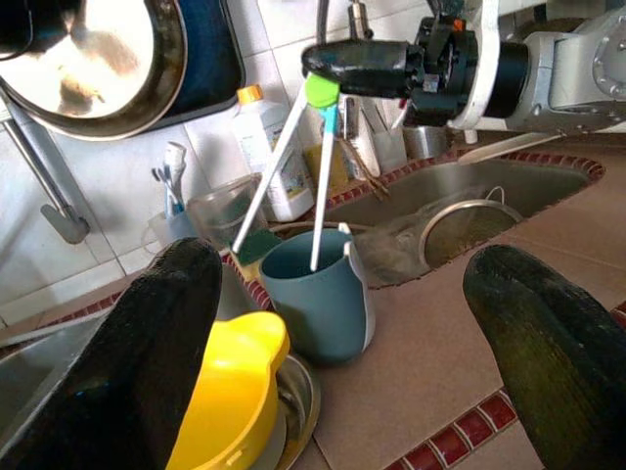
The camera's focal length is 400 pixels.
Taking depth into account, the spot at (x=346, y=32) and the spot at (x=160, y=19) are 14 inches apart.
As far as I can tell, the spot at (x=226, y=19) is 24 inches from the camera.
Between the spot at (x=360, y=332) and the spot at (x=346, y=32), the one more in the foreground is the spot at (x=360, y=332).
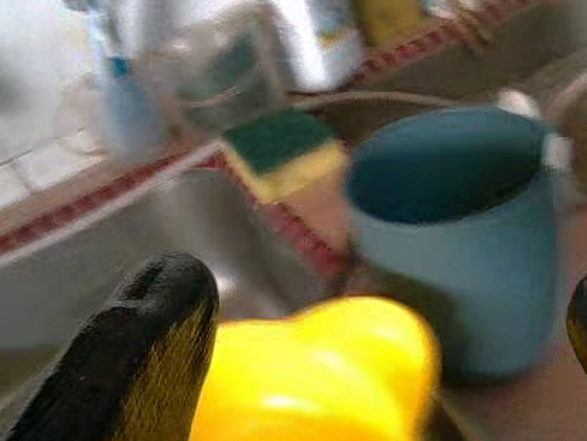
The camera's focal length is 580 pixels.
Taking depth into account, the spot at (x=422, y=45) and the spot at (x=311, y=362) are 19 inches apart.
As far as I can tell, the spot at (x=422, y=45) is 23 inches from the camera.
Between the spot at (x=217, y=78) and the spot at (x=500, y=41), the one more in the foreground is the spot at (x=217, y=78).
